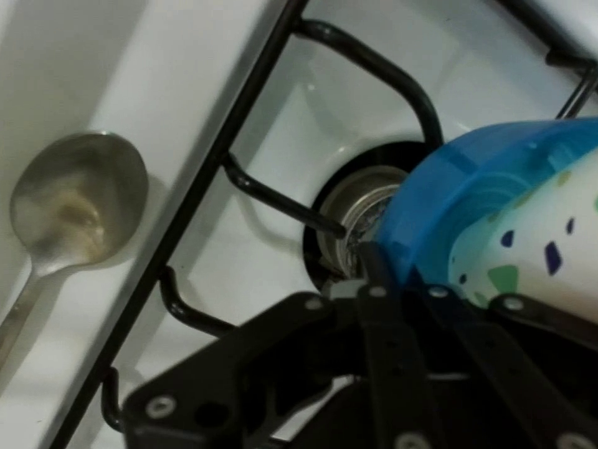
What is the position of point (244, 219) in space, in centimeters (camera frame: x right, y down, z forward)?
(-2.7, -0.2, 22.4)

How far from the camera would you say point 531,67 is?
0.229m

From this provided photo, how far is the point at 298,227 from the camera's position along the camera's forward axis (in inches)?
9.26

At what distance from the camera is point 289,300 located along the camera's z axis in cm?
12.2

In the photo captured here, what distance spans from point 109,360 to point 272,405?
13.7cm

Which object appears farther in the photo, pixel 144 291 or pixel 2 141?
pixel 144 291

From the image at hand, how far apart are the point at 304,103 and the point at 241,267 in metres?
0.088

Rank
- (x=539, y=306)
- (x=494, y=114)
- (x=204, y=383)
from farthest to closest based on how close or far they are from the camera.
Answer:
(x=494, y=114) → (x=539, y=306) → (x=204, y=383)

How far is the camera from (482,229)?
0.158m

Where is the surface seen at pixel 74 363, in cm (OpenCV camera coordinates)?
(-10.4, 6.4, 21.0)

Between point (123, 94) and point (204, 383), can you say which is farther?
point (123, 94)

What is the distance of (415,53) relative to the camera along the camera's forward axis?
0.689 ft

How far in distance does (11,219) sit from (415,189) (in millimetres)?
143

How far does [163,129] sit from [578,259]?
0.475ft

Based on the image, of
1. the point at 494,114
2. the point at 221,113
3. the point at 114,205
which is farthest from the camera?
the point at 494,114

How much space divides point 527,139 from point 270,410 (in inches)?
4.32

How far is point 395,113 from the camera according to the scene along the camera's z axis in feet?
0.737

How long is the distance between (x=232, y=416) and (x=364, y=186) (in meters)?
0.168

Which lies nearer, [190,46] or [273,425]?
[273,425]

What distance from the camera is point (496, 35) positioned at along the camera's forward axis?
21.7 cm

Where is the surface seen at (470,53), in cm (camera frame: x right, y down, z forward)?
(8.1, -8.1, 21.8)

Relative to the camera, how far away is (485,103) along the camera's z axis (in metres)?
0.231

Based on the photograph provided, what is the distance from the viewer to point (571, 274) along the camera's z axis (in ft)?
0.397
